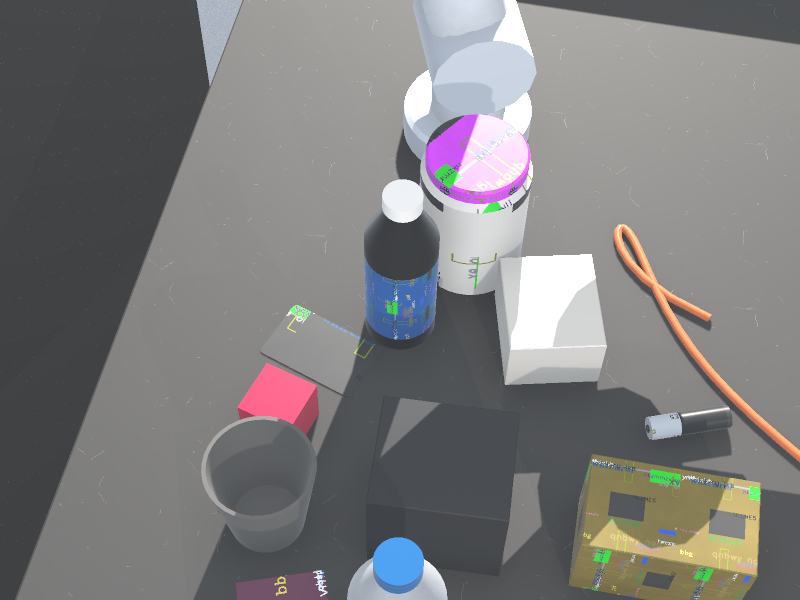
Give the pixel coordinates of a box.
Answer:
(665, 532)

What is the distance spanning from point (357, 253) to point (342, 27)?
271 mm

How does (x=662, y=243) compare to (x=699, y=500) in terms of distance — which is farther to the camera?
(x=662, y=243)

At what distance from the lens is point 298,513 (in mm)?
936

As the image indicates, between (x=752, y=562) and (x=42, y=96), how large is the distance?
2.856 ft

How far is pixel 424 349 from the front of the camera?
3.562ft

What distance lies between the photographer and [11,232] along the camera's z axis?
53.82 inches

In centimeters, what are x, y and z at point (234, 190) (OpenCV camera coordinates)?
(-14.6, -9.7, 117.5)

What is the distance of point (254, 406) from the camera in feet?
3.29

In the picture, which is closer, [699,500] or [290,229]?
[699,500]

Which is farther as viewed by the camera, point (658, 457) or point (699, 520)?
point (658, 457)

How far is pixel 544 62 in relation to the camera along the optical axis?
1267mm

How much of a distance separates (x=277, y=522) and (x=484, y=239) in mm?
280

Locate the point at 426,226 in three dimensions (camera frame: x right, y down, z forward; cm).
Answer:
(2.0, -5.4, 98.6)

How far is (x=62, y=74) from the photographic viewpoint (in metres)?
1.43

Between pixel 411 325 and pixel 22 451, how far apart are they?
64.2 centimetres

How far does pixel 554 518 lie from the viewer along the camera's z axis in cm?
100.4

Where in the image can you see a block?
[281, 398]

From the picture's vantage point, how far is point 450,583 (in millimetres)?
974
